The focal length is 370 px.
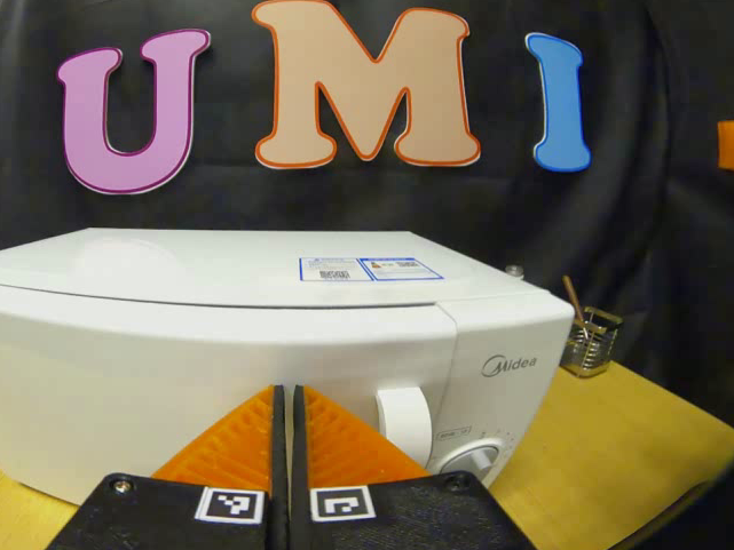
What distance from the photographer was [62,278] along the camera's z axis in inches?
6.20

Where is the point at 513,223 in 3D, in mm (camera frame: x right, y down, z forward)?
(248, -88, 574)

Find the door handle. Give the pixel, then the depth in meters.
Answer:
(403, 420), 0.141 meters

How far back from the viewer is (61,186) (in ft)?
1.46

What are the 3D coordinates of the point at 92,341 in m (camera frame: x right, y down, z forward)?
(-0.111, 0.037, 0.120)

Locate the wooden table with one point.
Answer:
(618,462)

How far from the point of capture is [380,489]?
3.07 inches

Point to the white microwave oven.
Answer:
(229, 348)

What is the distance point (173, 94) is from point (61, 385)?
492 millimetres

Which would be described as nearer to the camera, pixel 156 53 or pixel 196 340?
pixel 196 340

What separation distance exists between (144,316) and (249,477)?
9.0 centimetres

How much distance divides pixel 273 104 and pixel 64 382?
46.2 centimetres

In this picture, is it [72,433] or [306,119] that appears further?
[306,119]

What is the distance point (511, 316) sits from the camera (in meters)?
0.16

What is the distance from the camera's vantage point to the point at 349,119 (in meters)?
0.46

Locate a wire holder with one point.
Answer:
(590, 343)

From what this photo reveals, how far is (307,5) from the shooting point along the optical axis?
393 mm

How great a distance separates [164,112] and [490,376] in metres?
0.55

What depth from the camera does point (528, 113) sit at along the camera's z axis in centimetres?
51.3

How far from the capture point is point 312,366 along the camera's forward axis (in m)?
0.14

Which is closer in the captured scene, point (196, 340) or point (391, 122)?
point (196, 340)
